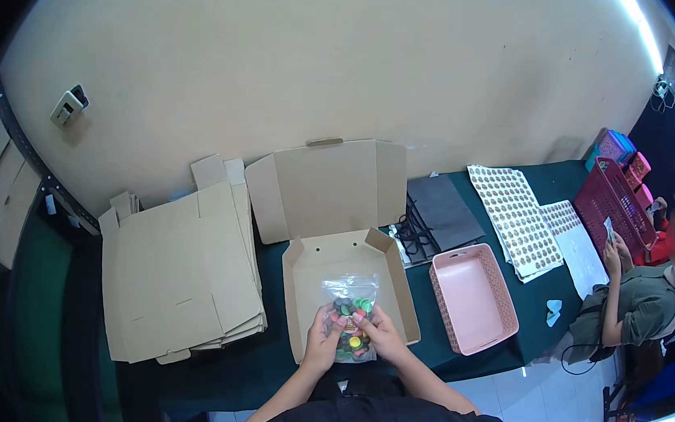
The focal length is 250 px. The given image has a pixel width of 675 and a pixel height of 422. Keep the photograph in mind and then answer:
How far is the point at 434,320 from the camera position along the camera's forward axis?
2.171 ft

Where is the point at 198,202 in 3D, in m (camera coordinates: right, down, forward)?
(-0.376, -0.029, 0.597)

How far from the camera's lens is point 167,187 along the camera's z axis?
0.663 metres

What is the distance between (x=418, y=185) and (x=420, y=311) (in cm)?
46.3

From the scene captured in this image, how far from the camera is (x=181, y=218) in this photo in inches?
22.20

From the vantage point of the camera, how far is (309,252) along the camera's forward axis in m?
0.792

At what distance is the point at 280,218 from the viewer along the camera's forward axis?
0.754 m

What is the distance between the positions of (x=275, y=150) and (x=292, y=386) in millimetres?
596

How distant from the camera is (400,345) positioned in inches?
14.66

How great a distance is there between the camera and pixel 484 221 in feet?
2.690

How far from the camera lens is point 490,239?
76.8cm

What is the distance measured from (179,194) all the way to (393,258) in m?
0.701

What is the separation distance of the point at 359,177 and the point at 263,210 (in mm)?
307

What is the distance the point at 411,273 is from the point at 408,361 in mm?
414

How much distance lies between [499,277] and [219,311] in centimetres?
80.3

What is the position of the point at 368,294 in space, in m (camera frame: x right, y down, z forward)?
(0.054, 0.147, 0.419)

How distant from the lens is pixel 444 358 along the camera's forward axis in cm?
59.1

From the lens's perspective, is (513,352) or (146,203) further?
(146,203)

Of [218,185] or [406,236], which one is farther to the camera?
[406,236]

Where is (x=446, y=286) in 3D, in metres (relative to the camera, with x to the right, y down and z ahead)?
(0.339, 0.232, 0.699)
